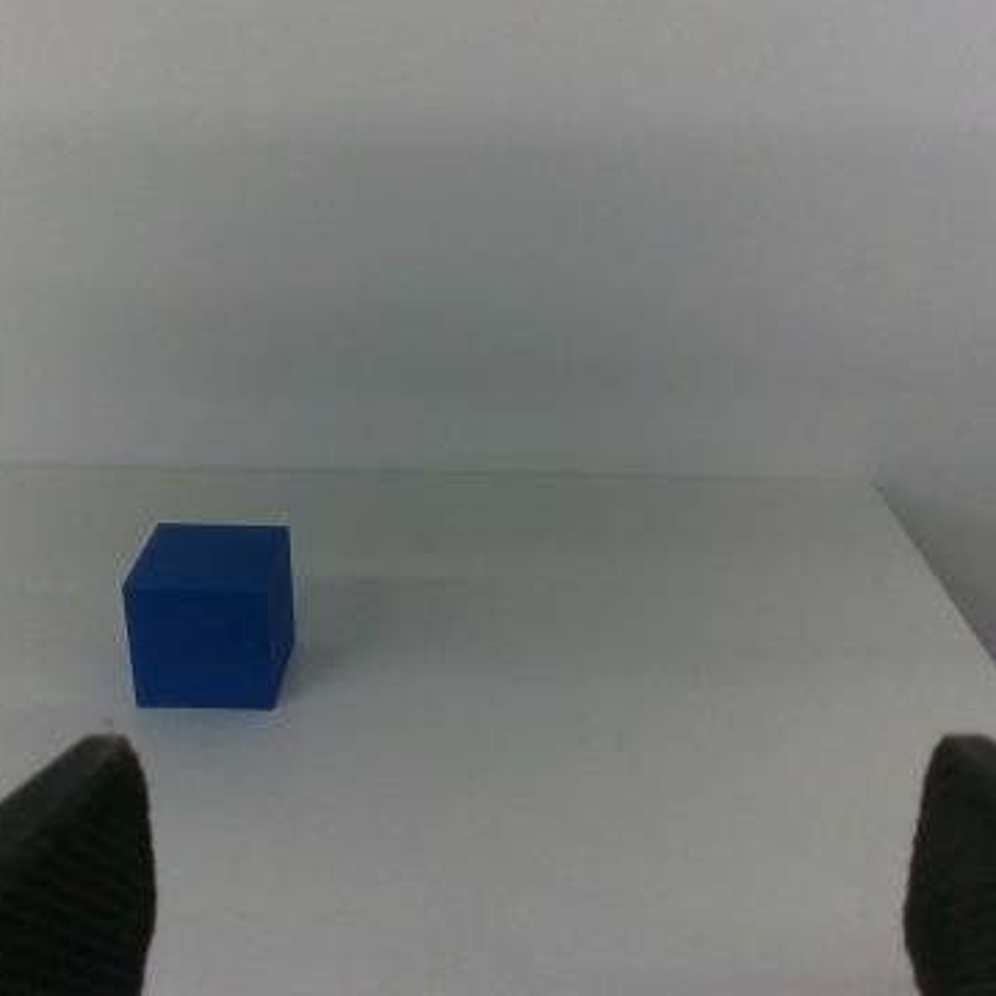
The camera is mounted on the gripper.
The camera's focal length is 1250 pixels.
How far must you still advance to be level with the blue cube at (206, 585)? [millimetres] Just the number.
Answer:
297
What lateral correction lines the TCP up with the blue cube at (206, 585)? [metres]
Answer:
left: 0.097
